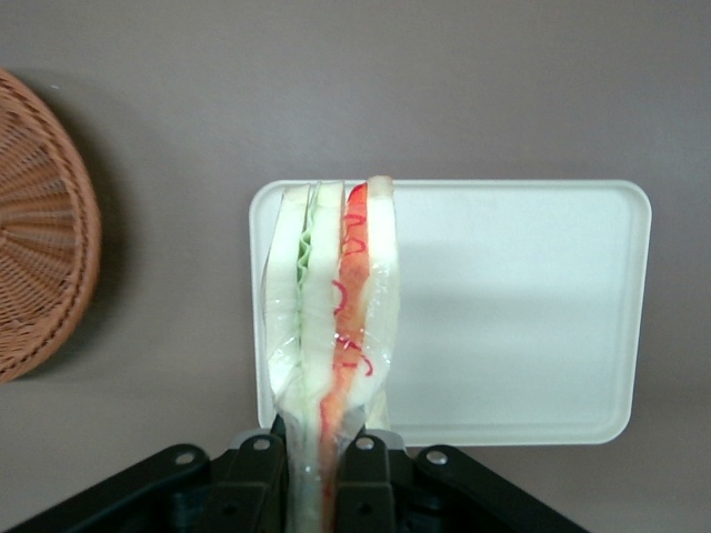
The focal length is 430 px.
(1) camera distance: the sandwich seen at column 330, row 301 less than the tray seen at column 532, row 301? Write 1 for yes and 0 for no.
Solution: 1
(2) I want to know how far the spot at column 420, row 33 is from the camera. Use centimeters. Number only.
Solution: 39
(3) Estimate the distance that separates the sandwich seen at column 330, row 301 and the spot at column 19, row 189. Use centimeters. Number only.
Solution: 40
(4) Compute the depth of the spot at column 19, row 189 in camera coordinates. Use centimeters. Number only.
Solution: 39
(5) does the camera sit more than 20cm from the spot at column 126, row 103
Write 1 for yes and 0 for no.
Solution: 1
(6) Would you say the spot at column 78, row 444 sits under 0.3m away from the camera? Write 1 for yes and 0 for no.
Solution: 0
